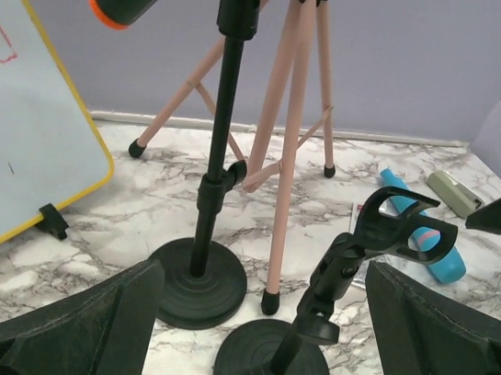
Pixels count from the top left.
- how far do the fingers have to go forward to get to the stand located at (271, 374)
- 2.3 centimeters
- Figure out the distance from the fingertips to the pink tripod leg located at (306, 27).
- 25.4 centimeters
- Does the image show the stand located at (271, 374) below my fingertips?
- yes
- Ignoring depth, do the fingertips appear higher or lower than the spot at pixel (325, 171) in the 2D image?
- lower
